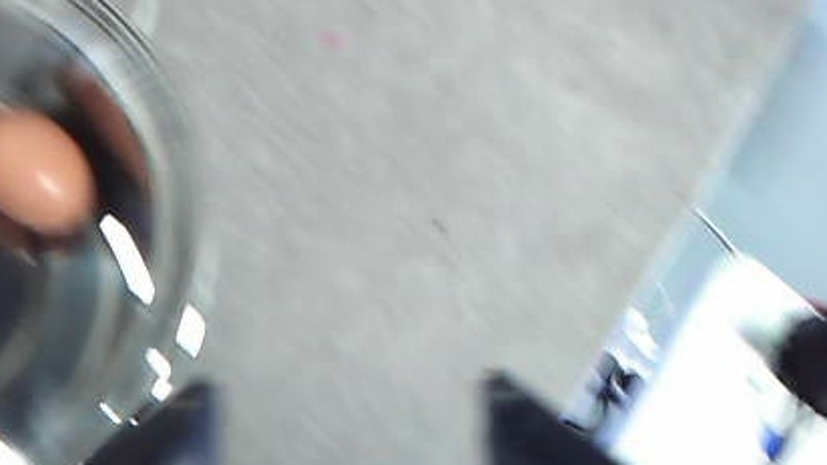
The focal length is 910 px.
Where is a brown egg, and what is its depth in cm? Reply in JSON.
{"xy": [33, 173], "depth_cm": 38.7}
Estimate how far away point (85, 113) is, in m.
0.386
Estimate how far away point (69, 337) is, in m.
0.401
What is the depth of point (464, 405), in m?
0.499
